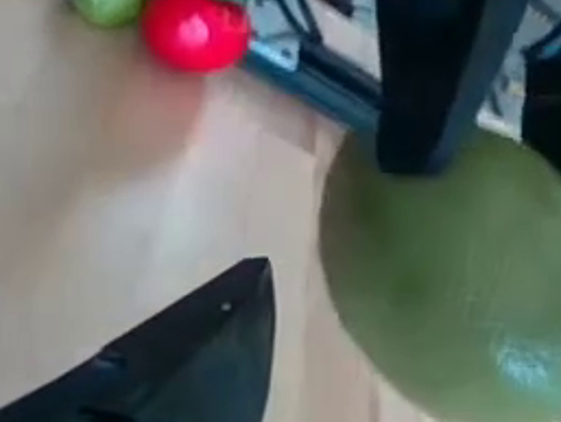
[request] How far off is the point at <206, 215> from whoever took this picture (centimeters)? Roughly is fine. Leave out the unit.
[reply] 43
[request] Give me the depth of the point at <507, 217>. In centimeters, please. Roughly is fine. Leave out the unit.
[reply] 11
[request] the point at <16, 361> further from lens than the point at <409, 53>
Write 1 for yes and 0 for no.
[reply] 1
[request] More than 5 centimetres between the camera and the point at <455, 40>? Write 1 for yes and 0 for no.
[reply] 1
[request] Can you tell me whether the point at <459, 33> or the point at <125, 40> is closer to the camera?
[reply] point at <459, 33>
[request] Please compute the straight-line distance between the point at <16, 361> and the point at <206, 215>. In centimeters, please. Roughly is fine. Leave out the unit.
[reply] 15
[request] Please give distance of the point at <459, 33> from the point at <409, 53>. In centimeters, please. Roughly is fine. Leave out the unit.
[reply] 1
